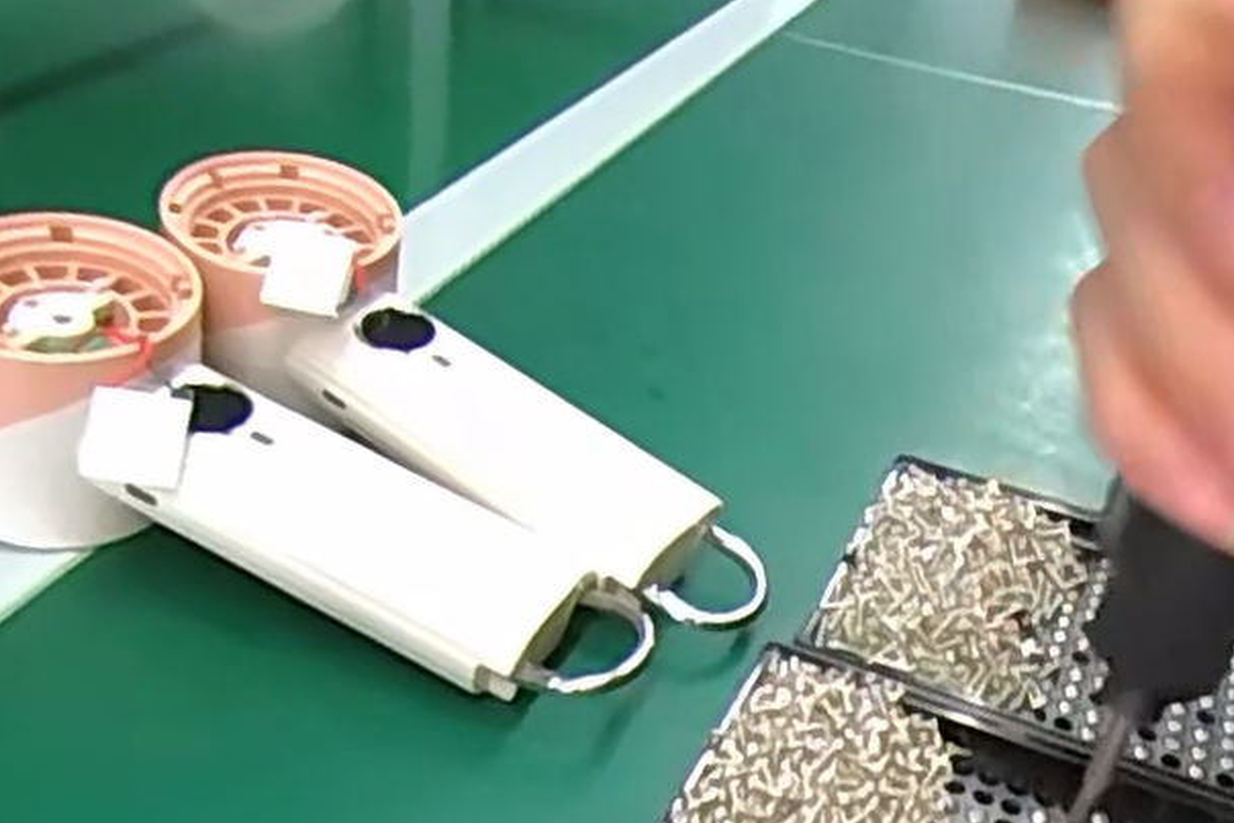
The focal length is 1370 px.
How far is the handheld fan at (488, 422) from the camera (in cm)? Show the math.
Edges: (161, 228), (762, 559)
Actual size ~ 18.0 cm
Size in the image = sqrt((762 - 161)**2 + (559 - 228)**2) = 686 px
Distance from the camera = focal length * actual size / size in the image = 1370 * 18.0 / 686 = 35.9 cm
